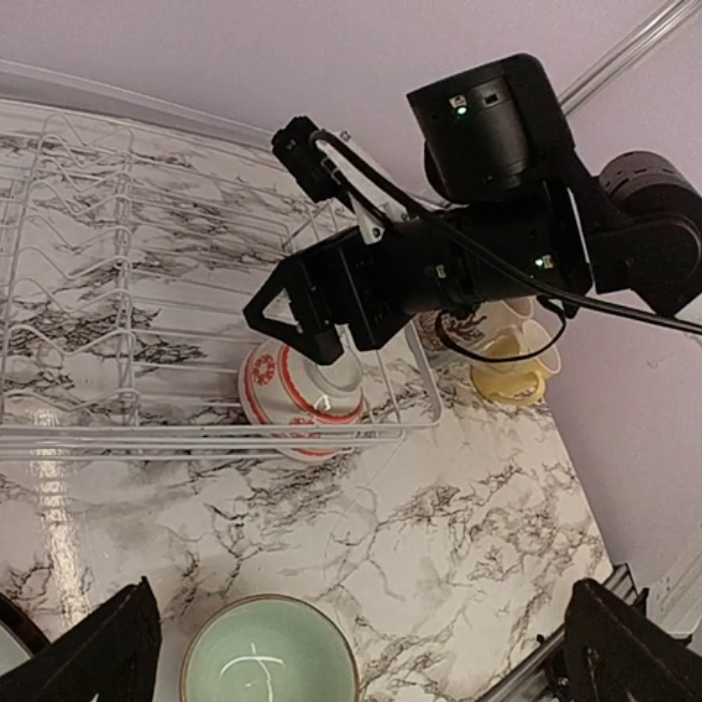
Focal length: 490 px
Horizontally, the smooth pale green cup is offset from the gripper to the left.
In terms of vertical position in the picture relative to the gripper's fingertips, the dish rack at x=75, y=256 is further up.
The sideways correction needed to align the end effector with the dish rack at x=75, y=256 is 24.6 cm to the left.
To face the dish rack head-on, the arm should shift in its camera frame up.
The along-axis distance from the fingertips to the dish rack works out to 31.6 cm.
